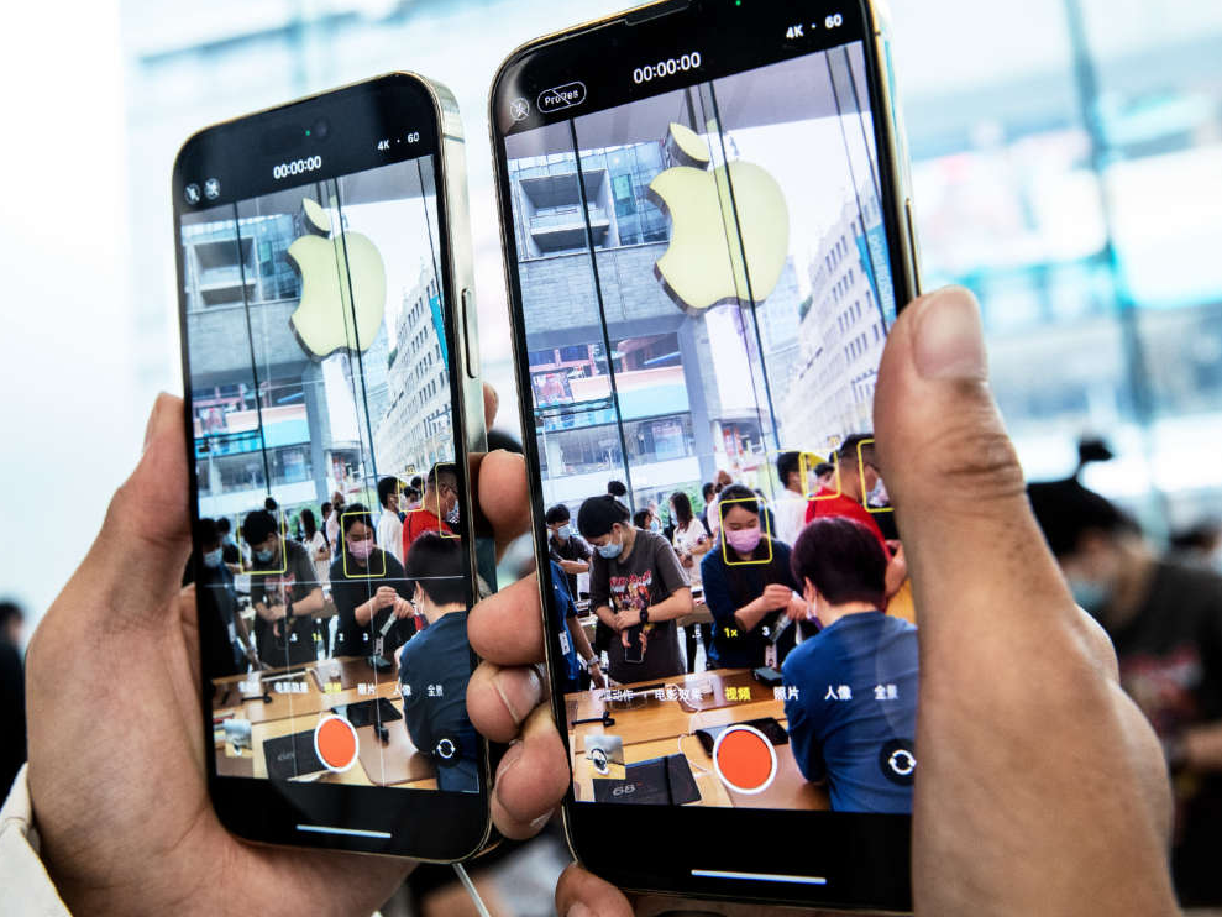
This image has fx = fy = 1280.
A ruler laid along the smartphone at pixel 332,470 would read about 14.4cm.
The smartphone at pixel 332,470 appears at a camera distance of 24.4cm.
